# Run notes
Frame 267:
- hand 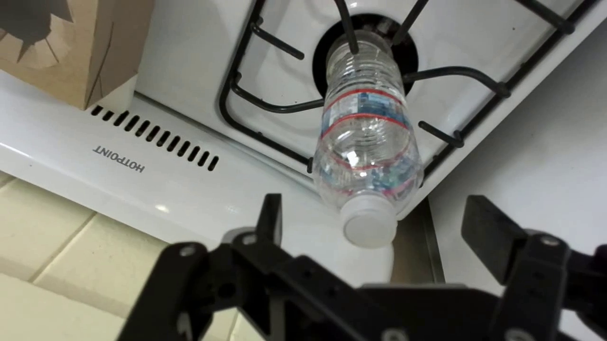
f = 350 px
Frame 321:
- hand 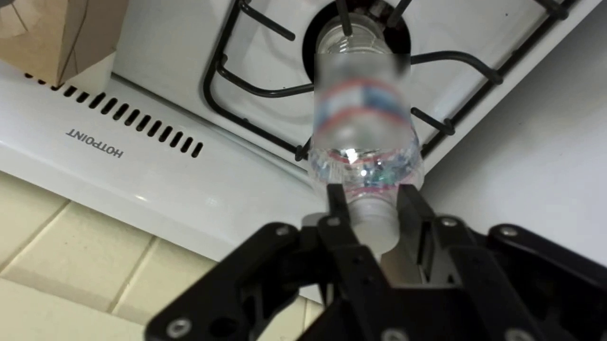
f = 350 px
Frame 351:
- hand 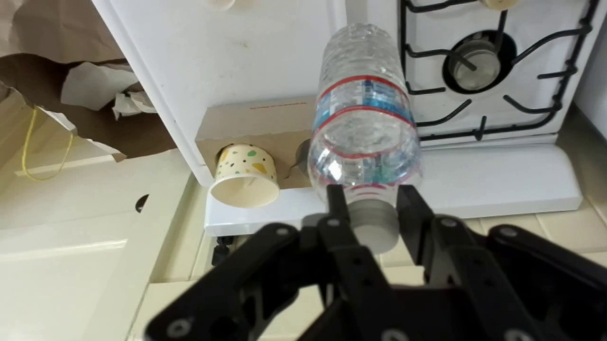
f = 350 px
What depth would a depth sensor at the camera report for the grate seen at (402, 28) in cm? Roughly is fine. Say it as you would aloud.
forty-five centimetres
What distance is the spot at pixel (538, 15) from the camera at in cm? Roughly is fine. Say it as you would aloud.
forty-five centimetres
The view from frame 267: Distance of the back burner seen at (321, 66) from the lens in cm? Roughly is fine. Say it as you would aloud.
thirty-four centimetres
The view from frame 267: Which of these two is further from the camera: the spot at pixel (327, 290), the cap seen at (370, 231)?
the cap seen at (370, 231)
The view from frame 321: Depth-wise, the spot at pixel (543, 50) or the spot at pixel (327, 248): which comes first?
the spot at pixel (327, 248)
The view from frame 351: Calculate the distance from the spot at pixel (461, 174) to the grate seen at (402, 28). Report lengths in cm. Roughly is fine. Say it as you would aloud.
twenty-five centimetres
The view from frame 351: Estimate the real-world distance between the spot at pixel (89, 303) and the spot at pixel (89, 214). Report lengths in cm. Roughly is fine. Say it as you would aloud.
thirty-three centimetres
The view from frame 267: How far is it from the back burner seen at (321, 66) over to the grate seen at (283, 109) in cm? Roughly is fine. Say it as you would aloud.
six centimetres
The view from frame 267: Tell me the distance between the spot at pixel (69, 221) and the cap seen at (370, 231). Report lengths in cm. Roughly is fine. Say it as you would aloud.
thirty centimetres
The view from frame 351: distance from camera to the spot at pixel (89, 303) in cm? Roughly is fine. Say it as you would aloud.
seventy-eight centimetres
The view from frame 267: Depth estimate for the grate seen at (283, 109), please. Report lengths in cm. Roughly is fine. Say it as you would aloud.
thirty-two centimetres
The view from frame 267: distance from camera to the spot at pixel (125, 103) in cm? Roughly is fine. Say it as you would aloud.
thirty-three centimetres
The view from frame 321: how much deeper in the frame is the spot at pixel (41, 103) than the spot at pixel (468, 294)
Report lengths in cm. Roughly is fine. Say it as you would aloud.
twenty-one centimetres
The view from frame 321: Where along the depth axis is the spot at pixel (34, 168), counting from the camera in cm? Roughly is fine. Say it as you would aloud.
twenty-eight centimetres
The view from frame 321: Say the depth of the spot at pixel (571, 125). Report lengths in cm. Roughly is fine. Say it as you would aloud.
thirty-one centimetres
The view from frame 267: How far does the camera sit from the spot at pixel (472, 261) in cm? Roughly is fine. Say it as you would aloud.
thirty-seven centimetres
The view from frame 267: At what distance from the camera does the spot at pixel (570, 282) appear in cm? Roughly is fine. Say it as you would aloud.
eleven centimetres
